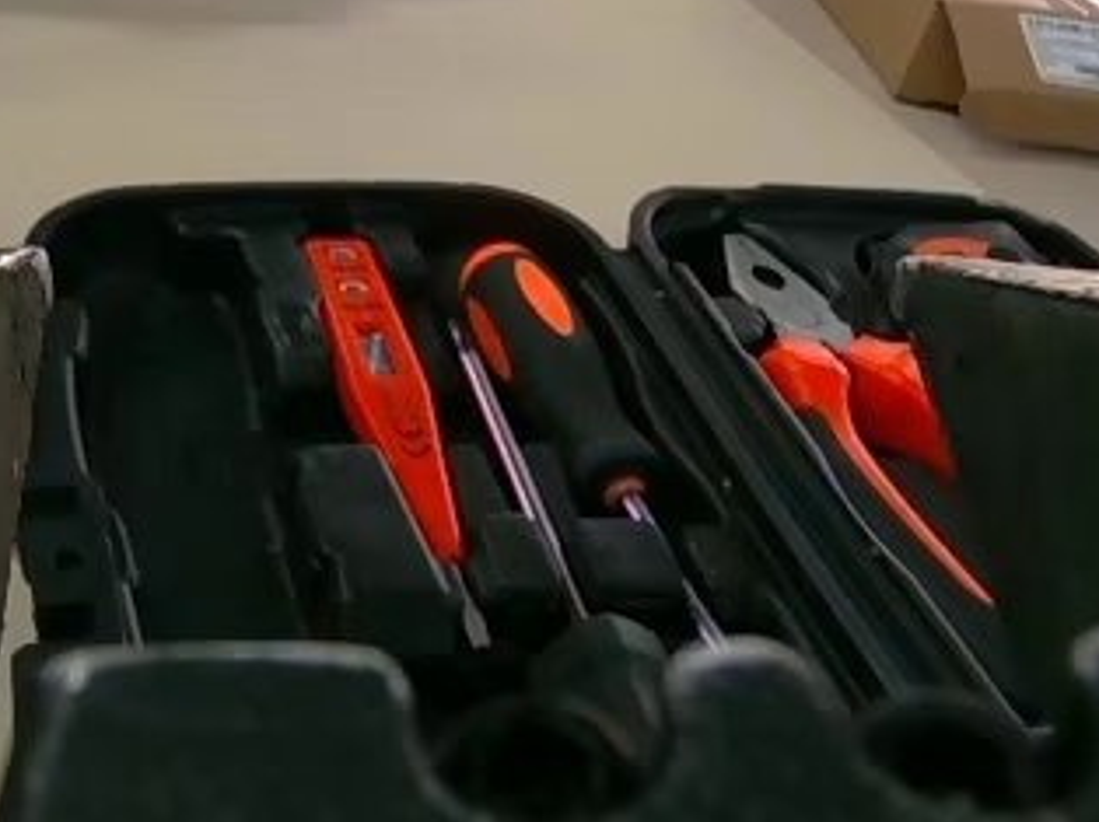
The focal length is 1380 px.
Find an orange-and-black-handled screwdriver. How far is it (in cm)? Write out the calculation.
Position in the image: (530, 334)
Edges: (543, 435), (613, 388)
Span in the image = √((613 − 543)² + (435 − 388)²) = 84 px
True span ≈ 1.9 cm
Distance = focal length × true span ÷ span in the image = 1380 × 1.9 ÷ 84 = 31.2 cm
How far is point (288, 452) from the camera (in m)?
0.28
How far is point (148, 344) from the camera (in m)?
0.31
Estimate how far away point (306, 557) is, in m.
0.25
